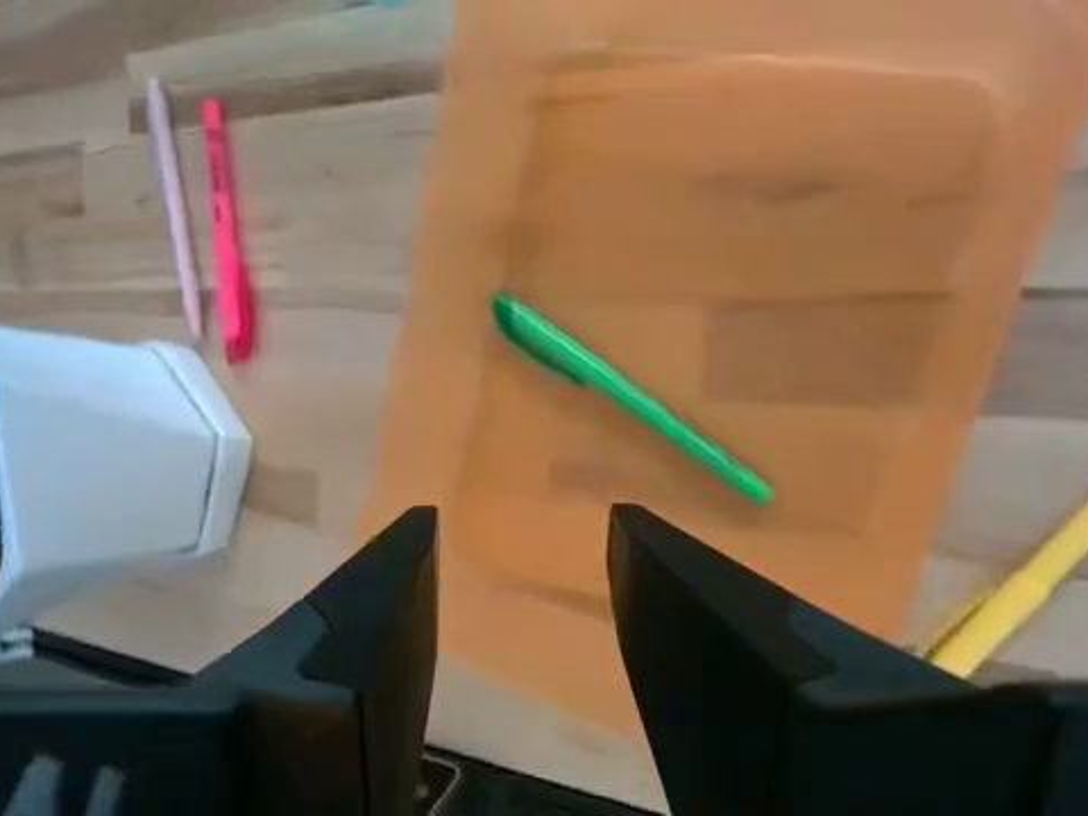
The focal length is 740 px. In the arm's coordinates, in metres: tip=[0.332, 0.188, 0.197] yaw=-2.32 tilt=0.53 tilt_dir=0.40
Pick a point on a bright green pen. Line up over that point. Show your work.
Bright green pen: pixel (631, 402)
Going straight down, the gripper lands at: (740, 388)
Offset right in the image ≈ -0.041 m
Offset up in the image ≈ -0.007 m
Image right, in the arm's axes = (cos(yaw), sin(yaw)) = (cos(-2.32), sin(-2.32)) = (-0.681, -0.732)
Image up, in the arm's axes = (-sin(yaw), cos(yaw)) = (0.732, -0.681)
Move = offset right × image right + offset up × image up = -0.041 × (-0.681, -0.732) + (-0.007) × (0.732, -0.681) = (0.023, 0.035) m
Goal = tip + move = (0.332, 0.188) + (0.023, 0.035) = (0.355, 0.223) m
Distance to move = √(0.023² + 0.035²) = 0.042 m
Lined up to begin with (within 0.02 m)? 0.042 ≥ 0.02, so no
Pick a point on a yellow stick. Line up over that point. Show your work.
Yellow stick: pixel (1059, 558)
Going straight down, the gripper lands at: (740, 388)
Offset right in the image ≈ 0.105 m
Offset up in the image ≈ -0.051 m
Image right, in the arm's axes = (cos(yaw), sin(yaw)) = (cos(-2.32), sin(-2.32)) = (-0.681, -0.732)
Image up, in the arm's axes = (-sin(yaw), cos(yaw)) = (0.732, -0.681)
Move = offset right × image right + offset up × image up = 0.105 × (-0.681, -0.732) + (-0.051) × (0.732, -0.681) = (-0.109, -0.042) m
Goal = tip + move = (0.332, 0.188) + (-0.109, -0.042) = (0.223, 0.146) m
Distance to move = √((-0.109)² + (-0.042)²) = 0.117 m
Lined up to begin with (within 0.02 m)? 0.117 ≥ 0.02, so no
